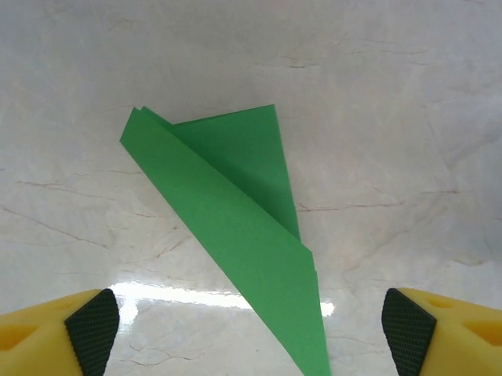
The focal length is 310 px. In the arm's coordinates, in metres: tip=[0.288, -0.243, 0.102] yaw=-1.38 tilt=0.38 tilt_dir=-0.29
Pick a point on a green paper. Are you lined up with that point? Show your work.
Green paper: at (262, 258)
Where the gripper would land: (222, 237)
Gap right in the picture ≈ 0.022 m
Gap up in the picture ≈ -0.012 m
Picture right, in the arm's axes = (cos(yaw), sin(yaw)) = (cos(-1.38), sin(-1.38)) = (0.190, -0.982)
Picture up, in the arm's axes = (-sin(yaw), cos(yaw)) = (0.982, 0.190)
Move = gap right × picture right + gap up × picture up = 0.022 × (0.190, -0.982) + (-0.012) × (0.982, 0.190) = (-0.008, -0.024) m
Goal = tip + move = (0.288, -0.243) + (-0.008, -0.024) = (0.280, -0.267) m
Distance to move = √((-0.008)² + (-0.024)²) = 0.025 m
Lined up (within 0.02 m)? 0.025 ≥ 0.02, so no
